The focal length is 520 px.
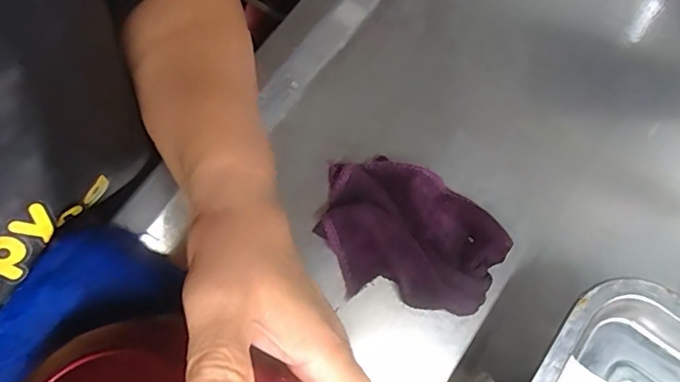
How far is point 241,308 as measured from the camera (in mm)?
189

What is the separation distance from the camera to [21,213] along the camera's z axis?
0.766 feet

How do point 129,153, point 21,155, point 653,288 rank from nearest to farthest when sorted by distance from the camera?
1. point 21,155
2. point 653,288
3. point 129,153

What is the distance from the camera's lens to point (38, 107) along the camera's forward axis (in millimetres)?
217

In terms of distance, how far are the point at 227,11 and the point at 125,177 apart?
0.393 feet

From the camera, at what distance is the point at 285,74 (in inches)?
14.29

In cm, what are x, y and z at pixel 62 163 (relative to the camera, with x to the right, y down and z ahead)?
(-13.0, -1.3, 24.2)

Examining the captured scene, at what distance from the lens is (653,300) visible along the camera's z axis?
0.265 m

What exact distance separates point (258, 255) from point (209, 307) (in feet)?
0.098

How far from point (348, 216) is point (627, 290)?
0.506 ft

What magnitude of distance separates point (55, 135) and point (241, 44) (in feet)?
0.410

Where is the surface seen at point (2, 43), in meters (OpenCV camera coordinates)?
(-0.128, -0.056, 0.195)

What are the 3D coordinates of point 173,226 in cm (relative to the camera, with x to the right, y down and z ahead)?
(-10.5, 2.3, 32.7)

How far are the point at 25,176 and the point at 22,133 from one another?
2.2 cm

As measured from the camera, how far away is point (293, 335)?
20.3 cm

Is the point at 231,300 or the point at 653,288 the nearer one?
the point at 231,300

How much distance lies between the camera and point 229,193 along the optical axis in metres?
0.223

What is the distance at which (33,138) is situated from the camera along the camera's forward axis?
22.1cm

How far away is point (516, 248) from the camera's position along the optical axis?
1.833ft

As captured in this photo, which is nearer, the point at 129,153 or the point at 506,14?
the point at 129,153

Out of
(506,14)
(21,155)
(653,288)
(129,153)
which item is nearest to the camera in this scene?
(21,155)

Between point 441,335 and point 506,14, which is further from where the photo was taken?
point 506,14

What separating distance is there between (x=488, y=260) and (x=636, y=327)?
84 millimetres
